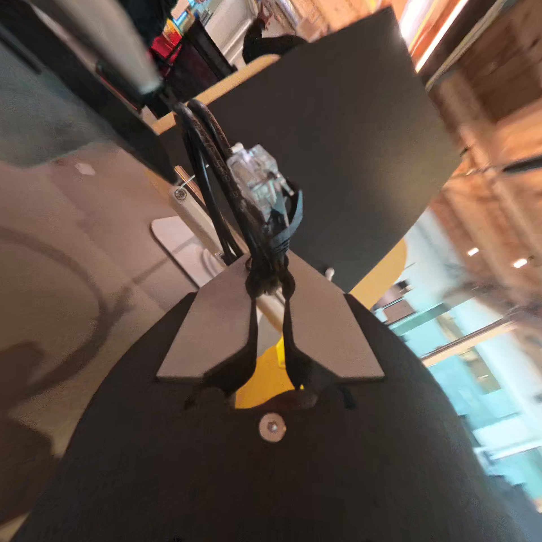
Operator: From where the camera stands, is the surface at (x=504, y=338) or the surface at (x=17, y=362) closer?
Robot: the surface at (x=17, y=362)
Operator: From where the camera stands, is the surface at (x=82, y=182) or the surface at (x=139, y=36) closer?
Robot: the surface at (x=82, y=182)
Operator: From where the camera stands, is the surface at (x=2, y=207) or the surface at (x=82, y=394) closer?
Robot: the surface at (x=82, y=394)
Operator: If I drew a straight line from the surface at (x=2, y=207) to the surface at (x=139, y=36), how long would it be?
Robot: 1731 millimeters
